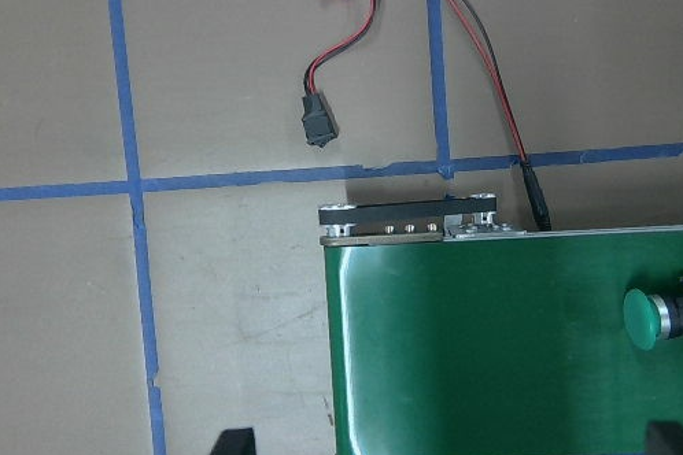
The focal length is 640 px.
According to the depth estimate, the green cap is 41 cm from the camera.
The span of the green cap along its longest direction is 4 cm.
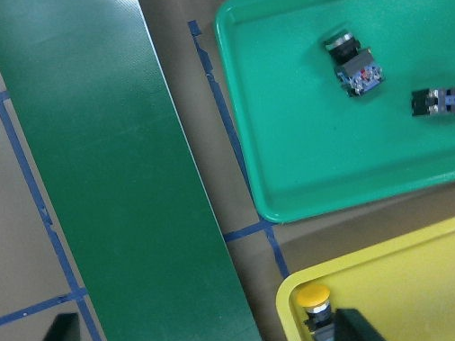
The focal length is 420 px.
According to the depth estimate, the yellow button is 47 cm from the camera.
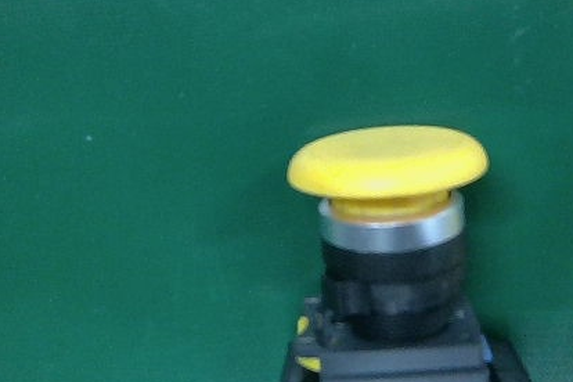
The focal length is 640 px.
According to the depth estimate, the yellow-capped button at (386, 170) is 12 cm from the camera.
